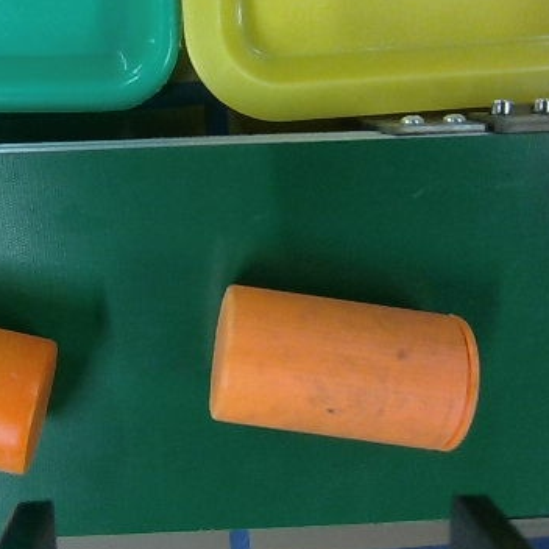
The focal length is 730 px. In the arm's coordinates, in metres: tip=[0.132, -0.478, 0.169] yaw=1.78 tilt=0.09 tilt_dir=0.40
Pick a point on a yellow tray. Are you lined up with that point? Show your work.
Yellow tray: pixel (336, 2)
Spot straight below the gripper: (227, 392)
Gap right in the image ≈ 0.050 m
Gap up in the image ≈ 0.131 m
Image right, in the arm's axes = (cos(yaw), sin(yaw)) = (cos(1.78), sin(1.78)) = (-0.208, 0.978)
Image up, in the arm's axes = (-sin(yaw), cos(yaw)) = (-0.978, -0.208)
Move = gap right × image right + gap up × image up = 0.050 × (-0.208, 0.978) + 0.131 × (-0.978, -0.208) = (-0.139, 0.022) m
Goal = tip + move = (0.132, -0.478) + (-0.139, 0.022) = (-0.007, -0.456) m
Distance to move = √((-0.139)² + 0.022²) = 0.141 m
Lined up (within 0.02 m)? 0.141 ≥ 0.02, so no
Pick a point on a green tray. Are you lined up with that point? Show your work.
Green tray: pixel (103, 248)
Spot straight below the gripper: (227, 392)
Gap right in the image ≈ -0.041 m
Gap up in the image ≈ 0.042 m
Image right, in the arm's axes = (cos(yaw), sin(yaw)) = (cos(1.78), sin(1.78)) = (-0.208, 0.978)
Image up, in the arm's axes = (-sin(yaw), cos(yaw)) = (-0.978, -0.208)
Move = gap right × image right + gap up × image up = -0.041 × (-0.208, 0.978) + 0.042 × (-0.978, -0.208) = (-0.033, -0.049) m
Goal = tip + move = (0.132, -0.478) + (-0.033, -0.049) = (0.099, -0.527) m
Distance to move = √((-0.033)² + (-0.049)²) = 0.059 m
Lined up (within 0.02 m)? 0.059 ≥ 0.02, so no
